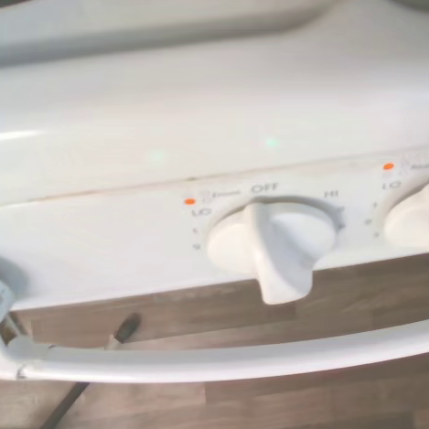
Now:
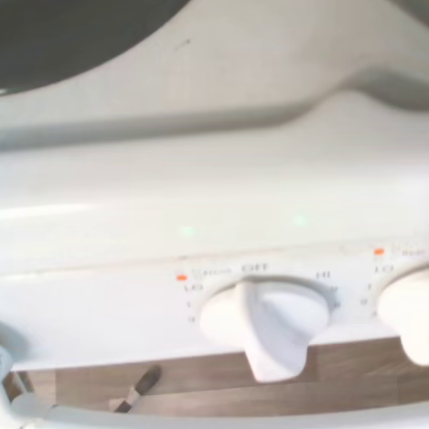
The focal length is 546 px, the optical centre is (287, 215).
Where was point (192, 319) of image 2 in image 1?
[197, 247]
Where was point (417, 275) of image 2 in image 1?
[424, 191]
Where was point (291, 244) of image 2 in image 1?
[302, 161]
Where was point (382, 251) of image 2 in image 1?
[392, 165]
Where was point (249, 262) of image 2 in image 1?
[259, 182]
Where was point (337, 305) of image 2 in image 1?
[343, 226]
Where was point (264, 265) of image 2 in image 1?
[274, 185]
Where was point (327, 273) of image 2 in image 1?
[334, 193]
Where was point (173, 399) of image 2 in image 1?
[154, 344]
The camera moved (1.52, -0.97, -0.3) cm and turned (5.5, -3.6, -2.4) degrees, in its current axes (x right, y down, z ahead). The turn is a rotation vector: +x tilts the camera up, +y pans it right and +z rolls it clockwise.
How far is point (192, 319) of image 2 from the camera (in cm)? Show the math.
Match in image 1: (197, 247)
Lens distortion: small
Corrected for the turn = (197, 247) rotated by (-5.5, 3.6, 2.4) degrees = (229, 296)
Disparity in x = 229 - 192 = 37 px
Pixels from centre = 229 - 287 = -58 px
Depth = (focal length · move right - pixels from centre · move ahead) / disparity = (546 · 1.52 - (-58) · (-0.3)) / 37 = (829.92 - 17.4) / 37 = 812.52 / 37 = 22.0 cm
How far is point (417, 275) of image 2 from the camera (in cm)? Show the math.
Match in image 1: (424, 191)
Lens distortion: small
Corrected for the turn = (424, 191) rotated by (-5.5, 3.6, 2.4) degrees = (461, 250)
Disparity in x = 461 - 417 = 44 px
Pixels from centre = 461 - 287 = 174 px
Depth = (focal length · move right - pixels from centre · move ahead) / disparity = (546 · 1.52 - 174 · (-0.3)) / 44 = (829.92 - (-52.2)) / 44 = 882.12 / 44 = 20.0 cm
